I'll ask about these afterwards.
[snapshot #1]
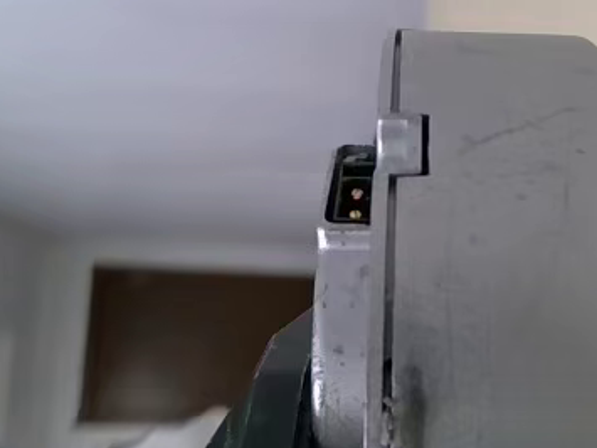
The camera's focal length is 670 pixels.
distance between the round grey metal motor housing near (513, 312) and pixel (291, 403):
1 inch
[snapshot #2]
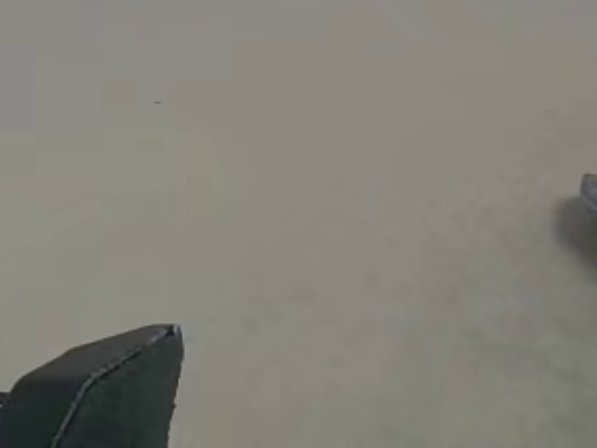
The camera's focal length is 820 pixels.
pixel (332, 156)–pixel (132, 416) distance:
8 inches
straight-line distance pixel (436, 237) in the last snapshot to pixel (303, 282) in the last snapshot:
2 inches
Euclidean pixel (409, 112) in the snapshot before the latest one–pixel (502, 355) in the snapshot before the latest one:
1 inch
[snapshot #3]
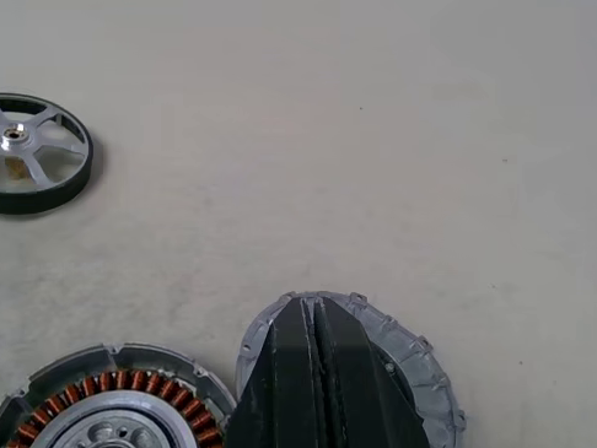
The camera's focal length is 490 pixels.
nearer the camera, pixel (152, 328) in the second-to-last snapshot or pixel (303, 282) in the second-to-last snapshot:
pixel (152, 328) in the second-to-last snapshot
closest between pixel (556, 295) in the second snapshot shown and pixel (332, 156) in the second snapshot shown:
pixel (556, 295) in the second snapshot shown
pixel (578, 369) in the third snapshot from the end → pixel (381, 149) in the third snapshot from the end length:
1 inch
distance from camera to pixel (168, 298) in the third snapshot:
8 inches
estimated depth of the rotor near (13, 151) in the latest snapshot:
9 inches
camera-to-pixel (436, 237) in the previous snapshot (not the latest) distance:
10 inches
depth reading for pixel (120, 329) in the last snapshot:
8 inches
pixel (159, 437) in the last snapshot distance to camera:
6 inches
